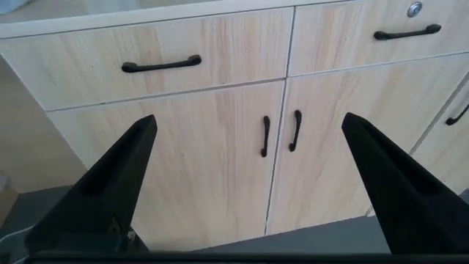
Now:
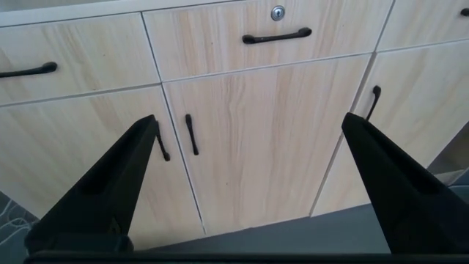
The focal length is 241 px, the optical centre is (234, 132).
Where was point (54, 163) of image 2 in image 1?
[156, 157]
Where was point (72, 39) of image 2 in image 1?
[227, 34]
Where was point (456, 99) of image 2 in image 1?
out of view
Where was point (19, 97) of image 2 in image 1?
[157, 90]
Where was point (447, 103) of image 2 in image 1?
out of view
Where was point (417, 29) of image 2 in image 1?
out of view
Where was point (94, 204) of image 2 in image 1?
on the gripper
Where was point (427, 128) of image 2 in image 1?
out of view
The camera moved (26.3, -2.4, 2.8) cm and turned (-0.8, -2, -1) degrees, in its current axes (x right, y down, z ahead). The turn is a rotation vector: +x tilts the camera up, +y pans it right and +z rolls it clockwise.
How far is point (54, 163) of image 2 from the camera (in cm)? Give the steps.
Match in image 1: (156, 157)
Lens distortion: small
Corrected for the turn = (156, 157) rotated by (0.8, 2, 1) degrees = (165, 152)
Shift in x = 165 - 54 = 111 px
Pixels from centre = 165 - 234 = -69 px
Depth = (focal length * move right - pixels from centre * move ahead) / shift = (241 * 26.3 - (-69) * 2.8) / 111 = (6338.3 - (-193.2)) / 111 = 6531.5 / 111 = 58.8 cm
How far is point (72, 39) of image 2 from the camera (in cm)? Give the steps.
Match in image 1: (227, 34)
Lens distortion: small
Corrected for the turn = (227, 34) rotated by (0.8, 2, 1) degrees = (237, 30)
Shift in x = 237 - 72 = 165 px
Pixels from centre = 237 - 234 = 3 px
Depth = (focal length * move right - pixels from centre * move ahead) / shift = (241 * 26.3 - 3 * 2.8) / 165 = (6338.3 - 8.4) / 165 = 6329.9 / 165 = 38.4 cm
